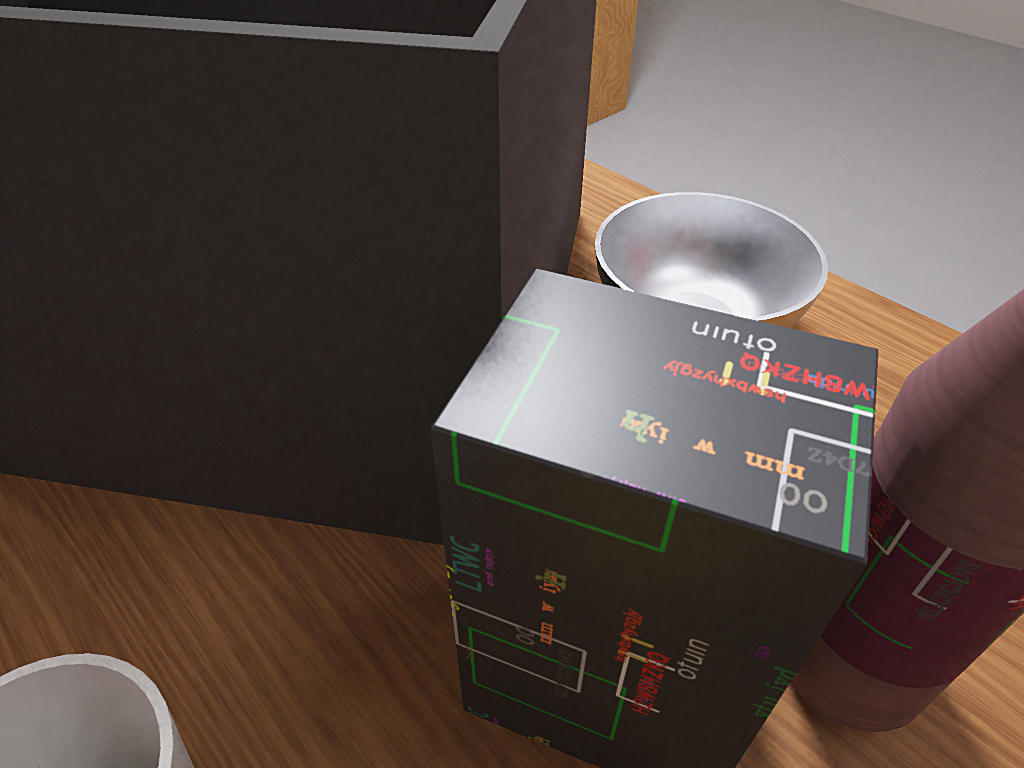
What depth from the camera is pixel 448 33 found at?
1.491ft

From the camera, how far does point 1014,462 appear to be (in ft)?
0.57

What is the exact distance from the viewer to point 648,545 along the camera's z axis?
15.9 cm

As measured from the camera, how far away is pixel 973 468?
179mm

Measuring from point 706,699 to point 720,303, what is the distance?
30.0 centimetres

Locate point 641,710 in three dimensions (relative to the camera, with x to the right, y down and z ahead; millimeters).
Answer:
(39, 99, 215)

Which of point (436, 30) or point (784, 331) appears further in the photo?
point (436, 30)

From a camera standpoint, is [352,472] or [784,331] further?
[352,472]

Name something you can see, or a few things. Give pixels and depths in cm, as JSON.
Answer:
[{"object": "bowl", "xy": [713, 255], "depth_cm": 46.3}]

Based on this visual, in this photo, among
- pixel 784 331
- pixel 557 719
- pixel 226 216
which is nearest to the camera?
pixel 784 331

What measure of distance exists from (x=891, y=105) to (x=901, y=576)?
97.38 inches

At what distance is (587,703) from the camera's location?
8.92 inches

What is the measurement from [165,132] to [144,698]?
6.32 inches

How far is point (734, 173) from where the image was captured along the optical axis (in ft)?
6.30

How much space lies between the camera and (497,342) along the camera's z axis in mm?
181

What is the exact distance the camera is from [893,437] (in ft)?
0.66

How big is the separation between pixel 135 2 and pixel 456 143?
1.380 feet

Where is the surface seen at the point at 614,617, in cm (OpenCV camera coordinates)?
(2.7, 6.1, 18.5)
